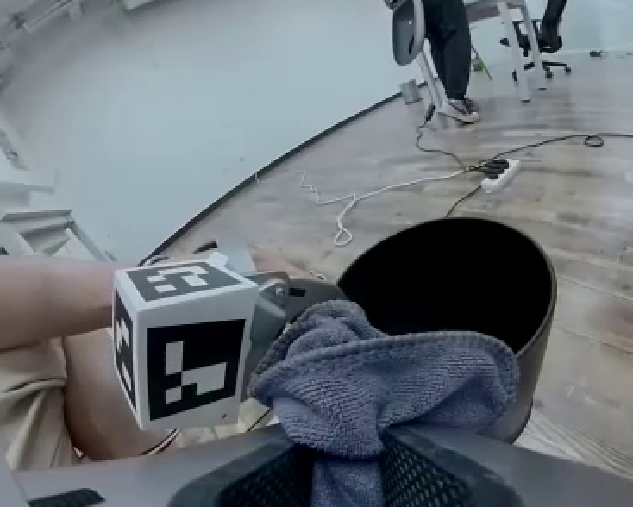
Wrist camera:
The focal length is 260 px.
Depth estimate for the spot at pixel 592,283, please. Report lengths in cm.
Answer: 33.2 cm
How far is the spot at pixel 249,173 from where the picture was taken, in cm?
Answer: 312.2 cm
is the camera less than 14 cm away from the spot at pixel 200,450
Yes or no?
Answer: Yes
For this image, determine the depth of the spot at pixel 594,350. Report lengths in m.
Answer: 0.252 m
